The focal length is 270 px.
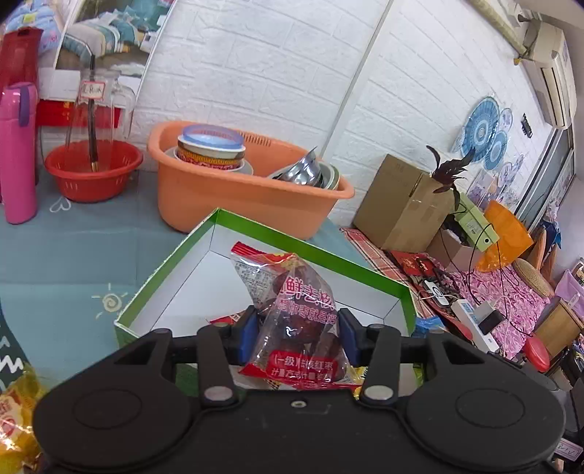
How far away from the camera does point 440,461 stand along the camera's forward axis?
36 millimetres

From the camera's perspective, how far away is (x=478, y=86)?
68.6cm

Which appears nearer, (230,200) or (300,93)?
(230,200)

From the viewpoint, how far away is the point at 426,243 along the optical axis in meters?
0.836

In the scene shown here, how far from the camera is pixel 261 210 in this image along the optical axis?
1.203 feet

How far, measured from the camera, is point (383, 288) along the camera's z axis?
35.0 centimetres

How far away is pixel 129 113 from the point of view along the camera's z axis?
1.199 feet

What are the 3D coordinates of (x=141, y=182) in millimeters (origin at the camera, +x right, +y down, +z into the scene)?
(-295, -127, 437)

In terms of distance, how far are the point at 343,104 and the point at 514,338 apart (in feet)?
2.968

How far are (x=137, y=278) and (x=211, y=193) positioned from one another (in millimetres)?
137

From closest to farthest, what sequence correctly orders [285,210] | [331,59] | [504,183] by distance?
[285,210] < [331,59] < [504,183]

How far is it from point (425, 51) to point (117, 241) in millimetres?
831

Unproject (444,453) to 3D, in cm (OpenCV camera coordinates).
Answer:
(2.9, 4.0, 3.6)

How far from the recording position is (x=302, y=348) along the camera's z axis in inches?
4.72

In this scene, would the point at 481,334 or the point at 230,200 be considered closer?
the point at 230,200

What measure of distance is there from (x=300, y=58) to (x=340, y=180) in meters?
0.290

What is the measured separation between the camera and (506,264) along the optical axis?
100.0 centimetres

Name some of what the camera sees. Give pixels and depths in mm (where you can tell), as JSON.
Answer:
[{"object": "red basket", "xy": [93, 169]}, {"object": "orange basin", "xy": [234, 189], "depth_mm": 325}, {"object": "pink flask", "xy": [16, 152]}, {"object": "green box", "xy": [310, 251], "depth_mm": 338}]
